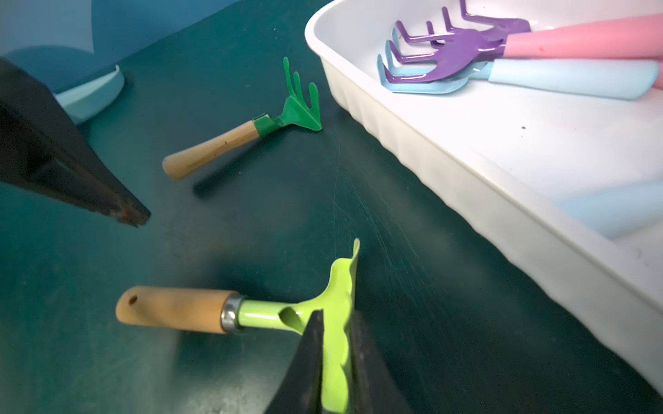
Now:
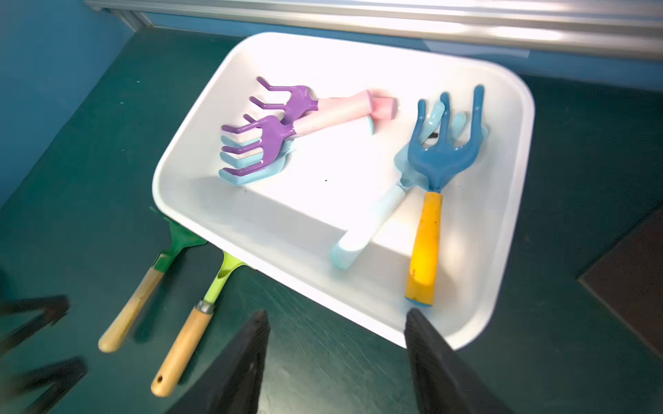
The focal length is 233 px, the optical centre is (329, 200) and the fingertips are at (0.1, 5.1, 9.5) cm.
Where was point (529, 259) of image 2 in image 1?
out of view
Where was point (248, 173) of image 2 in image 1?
[404, 83]
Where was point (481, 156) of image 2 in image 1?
out of view
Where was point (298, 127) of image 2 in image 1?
[513, 44]
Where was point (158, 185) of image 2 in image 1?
[314, 24]
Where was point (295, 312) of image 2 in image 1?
[408, 273]
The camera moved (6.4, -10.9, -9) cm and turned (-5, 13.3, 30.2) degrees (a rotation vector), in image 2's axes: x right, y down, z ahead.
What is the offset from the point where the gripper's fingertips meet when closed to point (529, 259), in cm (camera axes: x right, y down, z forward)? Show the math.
Same point in image 1: out of view, so can't triangulate
Depth: about 22.6 cm
Right of the camera: about 19.5 cm
Down from the camera: about 5.4 cm
From the fingertips = (right, down, depth) - fingertips = (19.5, 5.4, 22.6) - (0.1, 5.1, 9.5) = (19.4, 0.3, 13.1) cm
Is that point where the fingertips would close? no
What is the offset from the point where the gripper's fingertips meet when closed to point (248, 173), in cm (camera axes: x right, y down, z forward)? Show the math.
Same point in image 1: (404, 83)
Lens distortion: small
Corrected for the turn = (404, 83) rotated by (5, -13.3, -30.2) degrees = (277, 50)
Disparity in y = 50 - 173 = -123 px
Pixels from centre = 50 - 200 = -150 px
Depth = (focal length * move down - pixels from centre * move ahead) / disparity = (233 * (-10.9) - (-150) * (-9)) / (-123) = (-2539.7 - 1350) / (-123) = -3889.7 / (-123) = 31.6 cm
Right of the camera: about -11.0 cm
Down from the camera: about -3.4 cm
From the fingertips = (right, down, depth) - fingertips = (-11.0, -3.4, 31.6) - (0.1, 5.1, 9.5) = (-11.1, -8.5, 22.1) cm
Is that point where the fingertips would close? no
